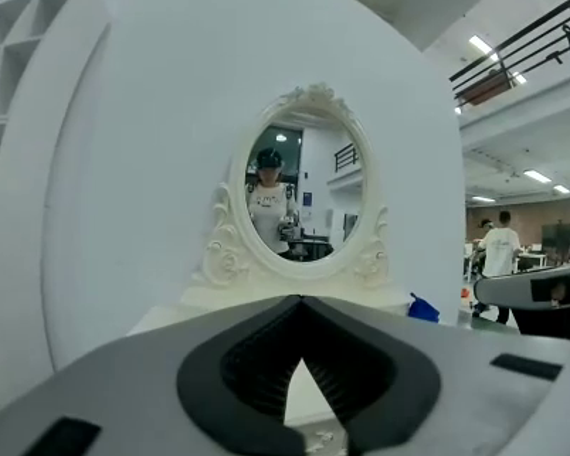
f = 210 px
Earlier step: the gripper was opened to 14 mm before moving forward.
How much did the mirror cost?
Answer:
The photo can't show what the mirror cost.
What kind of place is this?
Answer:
A large indoor workspace
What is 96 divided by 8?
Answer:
96 divided by 8 is 12.
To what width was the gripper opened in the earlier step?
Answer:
It was opened to 14 mm.
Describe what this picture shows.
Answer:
A gripper points toward an ornate cream-framed oval mirror against a white wall, with a person in a cap reflected in it and other people in the room to the right.
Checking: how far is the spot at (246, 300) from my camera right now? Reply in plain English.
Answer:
About 60.8 cm.
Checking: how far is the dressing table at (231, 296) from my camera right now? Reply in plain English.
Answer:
Its depth is about 62.3 cm.
